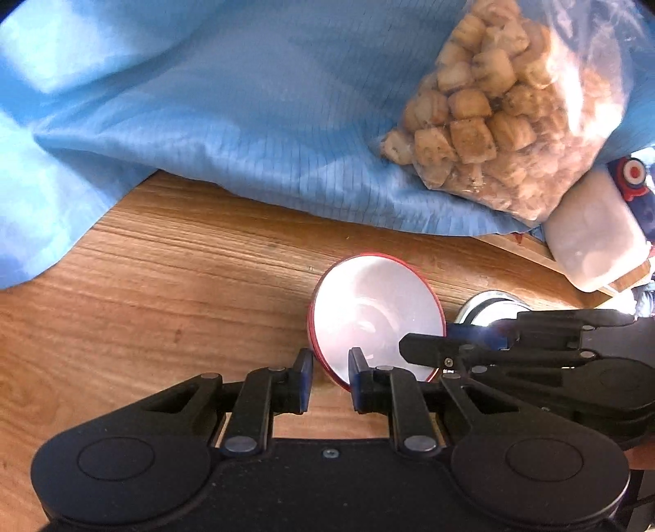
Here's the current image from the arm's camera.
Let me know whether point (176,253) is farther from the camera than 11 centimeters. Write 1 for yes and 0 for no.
1
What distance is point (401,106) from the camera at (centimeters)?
20.7 centimeters
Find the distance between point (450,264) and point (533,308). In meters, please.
0.131 meters
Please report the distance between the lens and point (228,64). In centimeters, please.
16.3 centimeters
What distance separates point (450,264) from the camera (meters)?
0.281 meters
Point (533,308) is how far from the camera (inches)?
11.8 inches
